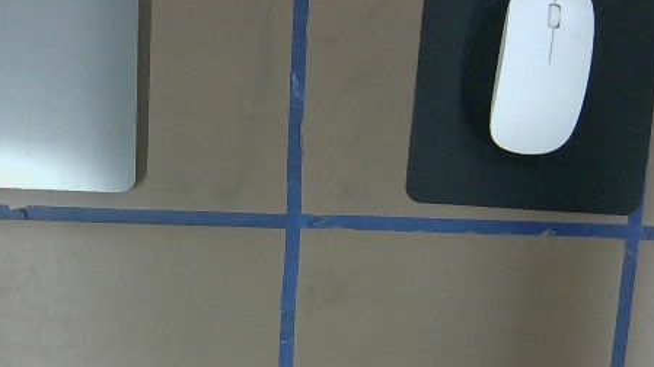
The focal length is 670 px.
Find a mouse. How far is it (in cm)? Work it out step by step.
Location: (544, 56)
Endpoints: (499, 59), (589, 73)
Size in the image = sqrt((589 - 499)^2 + (73 - 59)^2) = 91 px
Real size: about 6.0 cm
Distance from the camera = focal length * real size / size in the image = 670 * 6.0 / 91 = 44.2 cm
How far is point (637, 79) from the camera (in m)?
0.45
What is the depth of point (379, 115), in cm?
45.0
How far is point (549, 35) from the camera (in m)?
0.42
